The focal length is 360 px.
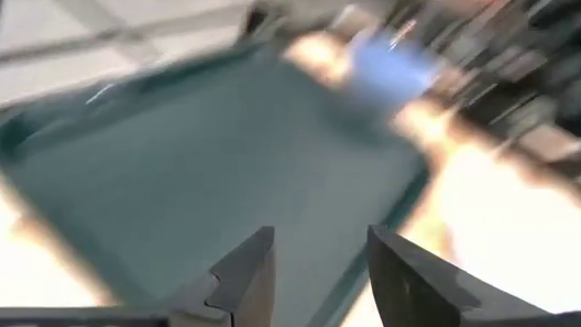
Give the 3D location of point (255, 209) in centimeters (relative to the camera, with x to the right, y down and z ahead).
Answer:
(-3.5, 4.7, 36.3)

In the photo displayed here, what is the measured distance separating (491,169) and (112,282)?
54.4cm

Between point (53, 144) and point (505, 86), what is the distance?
2.177ft

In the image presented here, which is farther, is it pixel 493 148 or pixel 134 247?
pixel 493 148

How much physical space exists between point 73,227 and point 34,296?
0.060m

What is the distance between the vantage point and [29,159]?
1.061 feet

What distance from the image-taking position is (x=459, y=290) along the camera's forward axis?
65 mm

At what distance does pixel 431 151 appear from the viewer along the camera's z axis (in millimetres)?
537

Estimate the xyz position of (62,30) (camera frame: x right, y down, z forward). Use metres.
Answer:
(-1.186, -0.690, 1.874)

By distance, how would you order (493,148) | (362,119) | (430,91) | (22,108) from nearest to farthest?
1. (22,108)
2. (362,119)
3. (493,148)
4. (430,91)

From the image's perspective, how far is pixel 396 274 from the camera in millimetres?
82

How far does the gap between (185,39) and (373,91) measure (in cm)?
190.5

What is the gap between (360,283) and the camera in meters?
0.317

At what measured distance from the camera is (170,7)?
2.409 meters

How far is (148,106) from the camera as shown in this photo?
42.0cm

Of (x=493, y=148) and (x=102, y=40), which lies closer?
(x=493, y=148)

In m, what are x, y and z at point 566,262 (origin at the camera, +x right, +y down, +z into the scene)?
(0.359, 0.129, 0.452)

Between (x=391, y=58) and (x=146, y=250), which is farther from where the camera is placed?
(x=391, y=58)

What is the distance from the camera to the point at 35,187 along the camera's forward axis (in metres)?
0.306

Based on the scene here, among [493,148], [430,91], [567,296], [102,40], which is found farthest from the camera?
[102,40]

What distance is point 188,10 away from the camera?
2454 millimetres

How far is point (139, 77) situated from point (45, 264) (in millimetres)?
243

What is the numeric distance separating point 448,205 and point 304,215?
21.0 centimetres
